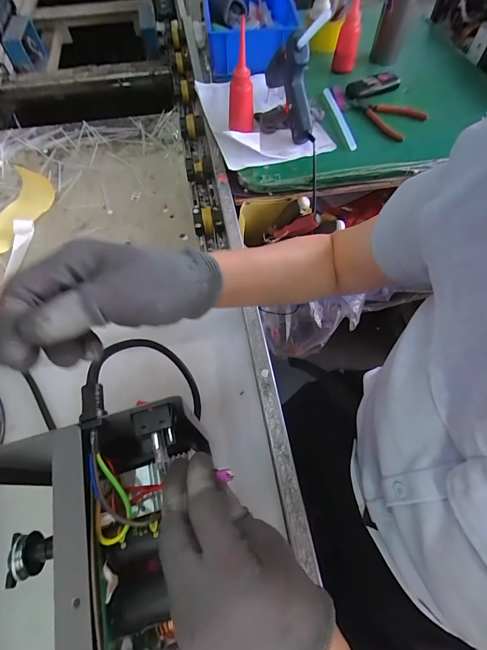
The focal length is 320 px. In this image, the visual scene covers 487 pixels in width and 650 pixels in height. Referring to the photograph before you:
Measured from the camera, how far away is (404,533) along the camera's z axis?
241mm

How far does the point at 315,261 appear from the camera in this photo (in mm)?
342

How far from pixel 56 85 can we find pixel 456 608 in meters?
1.47

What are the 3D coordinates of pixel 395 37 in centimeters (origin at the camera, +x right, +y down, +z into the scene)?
(33.0, -62.3, 70.3)

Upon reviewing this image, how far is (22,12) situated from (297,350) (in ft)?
5.08

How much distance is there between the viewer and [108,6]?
1.42 metres

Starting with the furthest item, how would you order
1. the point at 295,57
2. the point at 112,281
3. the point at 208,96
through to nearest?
the point at 208,96
the point at 295,57
the point at 112,281

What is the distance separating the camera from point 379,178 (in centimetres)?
59.5

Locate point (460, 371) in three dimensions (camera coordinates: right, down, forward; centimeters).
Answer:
(14.6, 3.1, 21.7)

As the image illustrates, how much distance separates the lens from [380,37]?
2.307 ft

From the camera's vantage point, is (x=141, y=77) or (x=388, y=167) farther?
(x=141, y=77)

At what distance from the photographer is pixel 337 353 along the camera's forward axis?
1.35 metres

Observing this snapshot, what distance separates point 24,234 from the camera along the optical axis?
64.0cm

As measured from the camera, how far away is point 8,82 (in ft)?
3.34

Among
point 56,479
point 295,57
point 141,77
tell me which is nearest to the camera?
point 56,479

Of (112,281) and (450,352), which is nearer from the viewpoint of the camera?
(112,281)

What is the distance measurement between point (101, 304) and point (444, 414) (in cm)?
23.8

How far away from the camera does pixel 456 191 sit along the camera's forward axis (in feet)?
0.68

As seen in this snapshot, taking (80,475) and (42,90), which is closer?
(80,475)

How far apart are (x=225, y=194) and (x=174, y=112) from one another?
0.44 m

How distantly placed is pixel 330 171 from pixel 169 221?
33.0 cm

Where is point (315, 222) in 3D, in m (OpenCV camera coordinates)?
(0.127, -0.181, 0.572)

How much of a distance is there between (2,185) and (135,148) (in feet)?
1.00
